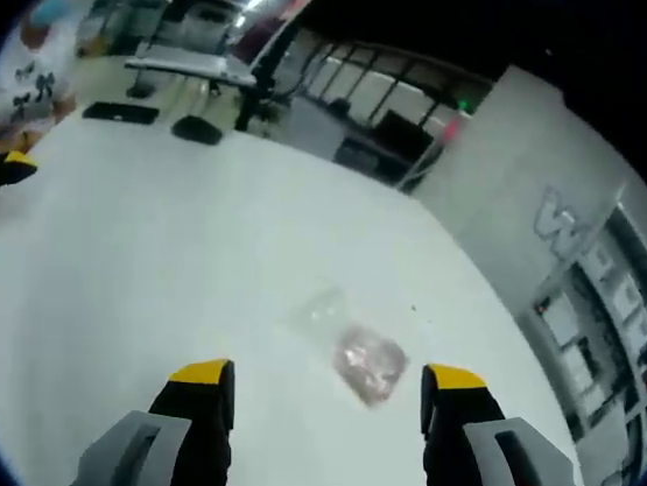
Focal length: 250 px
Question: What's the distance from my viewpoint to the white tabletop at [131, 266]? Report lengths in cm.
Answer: 16.4 cm

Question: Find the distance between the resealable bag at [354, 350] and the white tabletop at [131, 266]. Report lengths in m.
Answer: 0.223 m

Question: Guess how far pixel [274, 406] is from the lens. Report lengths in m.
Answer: 0.151 m

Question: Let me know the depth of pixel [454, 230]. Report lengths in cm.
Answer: 229.2 cm

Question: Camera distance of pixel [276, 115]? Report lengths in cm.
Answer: 264.4 cm

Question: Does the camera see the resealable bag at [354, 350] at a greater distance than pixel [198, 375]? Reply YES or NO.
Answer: YES

